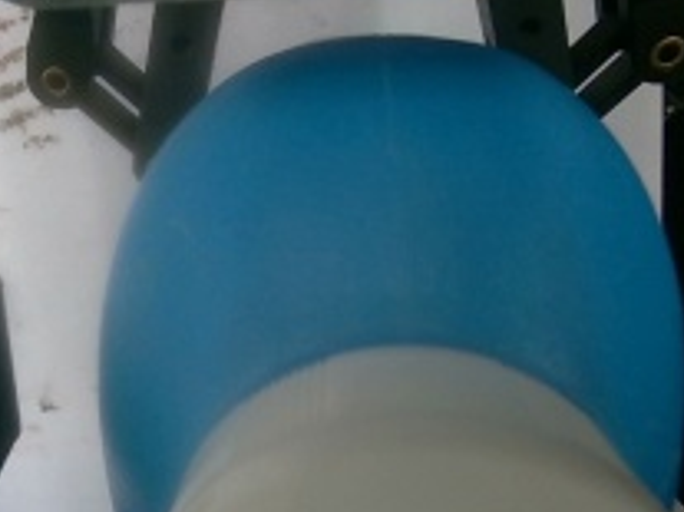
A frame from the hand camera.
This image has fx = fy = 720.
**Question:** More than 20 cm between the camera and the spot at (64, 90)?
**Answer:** no

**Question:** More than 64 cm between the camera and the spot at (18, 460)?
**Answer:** no

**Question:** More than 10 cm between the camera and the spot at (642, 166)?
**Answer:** yes

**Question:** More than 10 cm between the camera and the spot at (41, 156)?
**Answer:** yes

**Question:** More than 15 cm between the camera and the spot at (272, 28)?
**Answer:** yes

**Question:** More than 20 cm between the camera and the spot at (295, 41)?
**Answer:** yes

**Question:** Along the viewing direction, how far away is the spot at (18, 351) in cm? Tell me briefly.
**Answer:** Somewhere near 29.7 cm.

